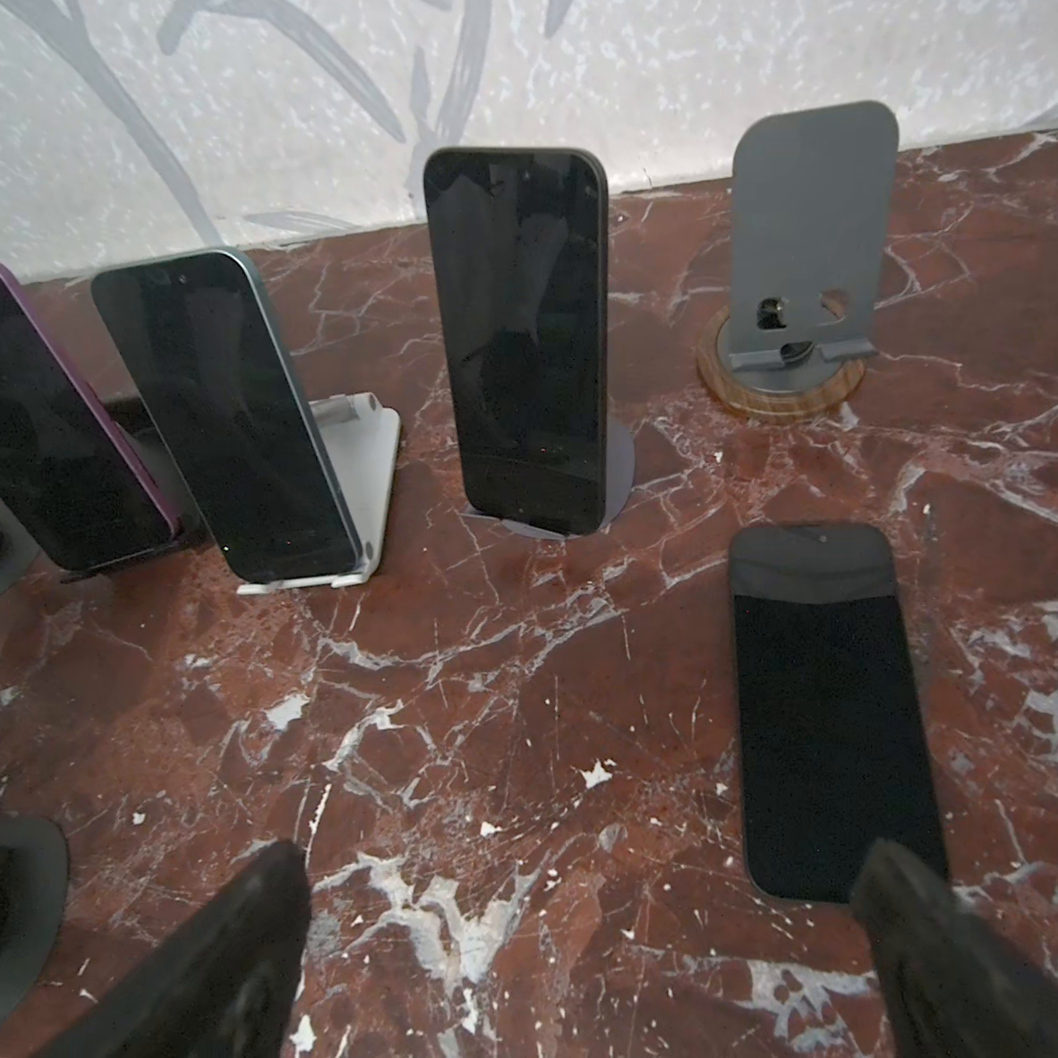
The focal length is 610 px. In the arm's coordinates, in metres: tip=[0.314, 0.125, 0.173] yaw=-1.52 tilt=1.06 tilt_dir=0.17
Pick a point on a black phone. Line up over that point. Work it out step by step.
Black phone: pixel (518, 205)
Where the gripper would land: (658, 919)
Offset right in the image ≈ -0.021 m
Offset up in the image ≈ 0.200 m
Image right, in the arm's axes = (cos(yaw), sin(yaw)) = (cos(-1.52), sin(-1.52)) = (0.051, -0.999)
Image up, in the arm's axes = (-sin(yaw), cos(yaw)) = (0.999, 0.051)
Move = offset right × image right + offset up × image up = -0.021 × (0.051, -0.999) + 0.200 × (0.999, 0.051) = (0.199, 0.031) m
Target = tip + move = (0.314, 0.125) + (0.199, 0.031) = (0.513, 0.156) m
Distance to move = √(0.199² + 0.031²) = 0.201 m
Lined up before the move (within 0.02 m)? 0.201 ≥ 0.02, so no
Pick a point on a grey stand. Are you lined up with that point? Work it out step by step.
Grey stand: pixel (816, 160)
Where the gripper would land: (658, 919)
Offset right in the image ≈ 0.098 m
Offset up in the image ≈ 0.253 m
Image right, in the arm's axes = (cos(yaw), sin(yaw)) = (cos(-1.52), sin(-1.52)) = (0.051, -0.999)
Image up, in the arm's axes = (-sin(yaw), cos(yaw)) = (0.999, 0.051)
Move = offset right × image right + offset up × image up = 0.098 × (0.051, -0.999) + 0.253 × (0.999, 0.051) = (0.258, -0.085) m
Target = tip + move = (0.314, 0.125) + (0.258, -0.085) = (0.572, 0.040) m
Distance to move = √(0.258² + (-0.085)²) = 0.272 m
Lined up (within 0.02 m)? 0.272 ≥ 0.02, so no
